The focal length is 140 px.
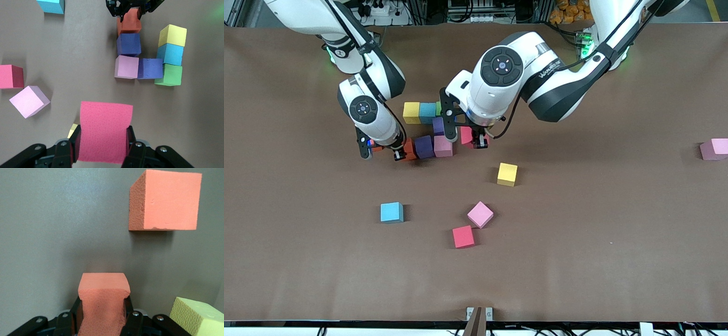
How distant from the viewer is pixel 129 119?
0.493 ft

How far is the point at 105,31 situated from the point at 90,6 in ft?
0.30

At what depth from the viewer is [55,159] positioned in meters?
0.09

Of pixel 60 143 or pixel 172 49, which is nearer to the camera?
pixel 60 143

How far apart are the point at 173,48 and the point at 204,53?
175mm

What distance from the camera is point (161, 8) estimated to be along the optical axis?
1.557 feet

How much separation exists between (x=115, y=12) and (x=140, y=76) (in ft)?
0.64

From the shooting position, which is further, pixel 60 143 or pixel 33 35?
pixel 33 35

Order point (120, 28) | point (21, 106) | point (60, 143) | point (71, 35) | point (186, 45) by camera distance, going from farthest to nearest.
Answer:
point (186, 45) → point (71, 35) → point (120, 28) → point (21, 106) → point (60, 143)

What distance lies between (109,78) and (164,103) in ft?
0.70

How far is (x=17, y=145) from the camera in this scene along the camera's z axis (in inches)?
15.83

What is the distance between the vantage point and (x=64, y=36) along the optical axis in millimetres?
425

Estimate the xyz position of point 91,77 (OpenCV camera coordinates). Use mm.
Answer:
(-69, -26, 437)

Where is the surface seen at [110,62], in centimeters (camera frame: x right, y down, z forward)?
(-0.9, -7.7, 44.7)

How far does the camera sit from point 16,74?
0.37 metres

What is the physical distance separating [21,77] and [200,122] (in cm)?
62.1

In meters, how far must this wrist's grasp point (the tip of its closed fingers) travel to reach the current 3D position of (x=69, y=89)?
0.30

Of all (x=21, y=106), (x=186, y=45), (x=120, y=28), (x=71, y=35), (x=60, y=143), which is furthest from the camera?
(x=186, y=45)

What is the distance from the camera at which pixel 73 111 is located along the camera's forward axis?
42.8 cm

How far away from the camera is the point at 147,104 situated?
46.5 centimetres

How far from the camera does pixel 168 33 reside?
41.5 centimetres

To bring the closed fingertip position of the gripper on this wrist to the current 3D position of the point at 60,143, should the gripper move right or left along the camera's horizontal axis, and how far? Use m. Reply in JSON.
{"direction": "left", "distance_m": 0.034}

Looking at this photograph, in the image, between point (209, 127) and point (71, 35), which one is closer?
point (71, 35)

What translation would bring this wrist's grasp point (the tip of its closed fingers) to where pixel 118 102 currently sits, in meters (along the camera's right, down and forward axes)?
(0.028, -0.006, 0.286)

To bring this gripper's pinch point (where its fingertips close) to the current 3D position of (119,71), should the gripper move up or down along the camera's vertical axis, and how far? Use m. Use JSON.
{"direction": "up", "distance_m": 0.102}

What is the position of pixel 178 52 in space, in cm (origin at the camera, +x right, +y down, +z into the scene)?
(20.2, -10.5, 41.9)

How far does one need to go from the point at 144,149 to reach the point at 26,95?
351 mm
